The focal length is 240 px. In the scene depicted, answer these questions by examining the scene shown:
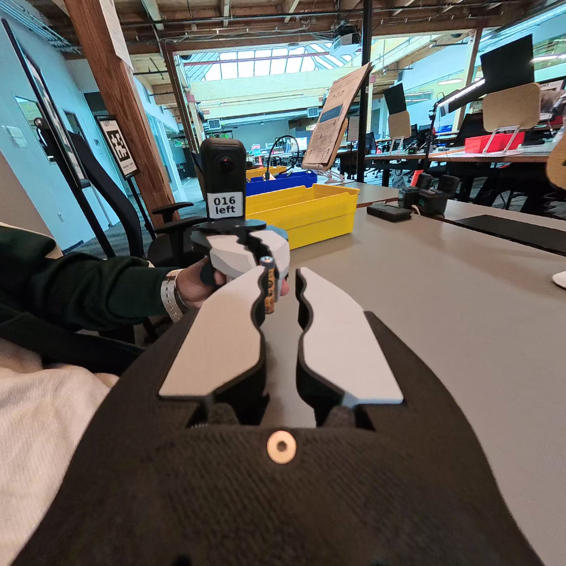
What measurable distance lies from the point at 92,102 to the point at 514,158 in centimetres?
703.4

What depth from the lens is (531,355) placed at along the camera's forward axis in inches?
9.25

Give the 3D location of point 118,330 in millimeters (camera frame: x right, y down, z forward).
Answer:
(-272, 79, 394)

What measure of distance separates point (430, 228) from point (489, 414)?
473 mm

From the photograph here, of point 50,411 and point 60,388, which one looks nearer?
point 50,411

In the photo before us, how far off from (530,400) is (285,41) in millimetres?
6970

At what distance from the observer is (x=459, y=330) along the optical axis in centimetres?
27.5

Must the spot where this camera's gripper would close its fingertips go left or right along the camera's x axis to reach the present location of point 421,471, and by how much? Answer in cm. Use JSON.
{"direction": "right", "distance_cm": 2.8}

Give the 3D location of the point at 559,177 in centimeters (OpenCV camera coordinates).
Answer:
(34.6, -13.3, 29.7)

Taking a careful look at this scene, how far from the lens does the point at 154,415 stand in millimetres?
59

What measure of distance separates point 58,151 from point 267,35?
246.10 inches

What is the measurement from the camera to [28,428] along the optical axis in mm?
190

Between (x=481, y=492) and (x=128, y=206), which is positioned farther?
(x=128, y=206)

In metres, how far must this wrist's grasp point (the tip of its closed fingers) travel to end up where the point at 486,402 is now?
0.211

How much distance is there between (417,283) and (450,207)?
472 millimetres

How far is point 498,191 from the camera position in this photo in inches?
65.11

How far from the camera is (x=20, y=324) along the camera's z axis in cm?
25.3

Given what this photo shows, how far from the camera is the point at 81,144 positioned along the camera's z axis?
1006mm

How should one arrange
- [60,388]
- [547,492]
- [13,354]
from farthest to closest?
[13,354]
[60,388]
[547,492]

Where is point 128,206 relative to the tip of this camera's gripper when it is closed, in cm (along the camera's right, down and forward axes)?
(-74.9, -36.4, 100.5)

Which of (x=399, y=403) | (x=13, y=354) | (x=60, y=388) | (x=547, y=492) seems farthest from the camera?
(x=13, y=354)

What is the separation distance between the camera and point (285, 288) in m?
0.229

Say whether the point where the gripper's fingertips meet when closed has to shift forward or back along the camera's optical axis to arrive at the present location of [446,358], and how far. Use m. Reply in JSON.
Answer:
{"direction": "forward", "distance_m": 0.097}

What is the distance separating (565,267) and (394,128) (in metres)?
2.755

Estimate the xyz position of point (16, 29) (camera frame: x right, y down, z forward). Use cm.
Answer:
(-372.9, -354.8, 332.1)

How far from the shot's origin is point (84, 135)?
4.595 m

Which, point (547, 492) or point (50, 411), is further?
point (50, 411)
